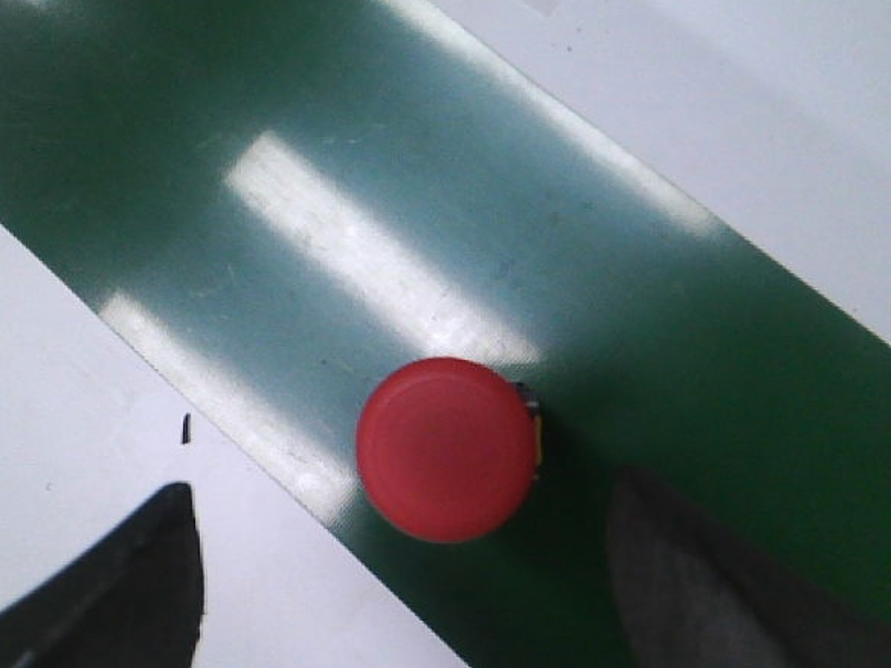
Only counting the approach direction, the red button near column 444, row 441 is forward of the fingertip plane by 0.8 in.
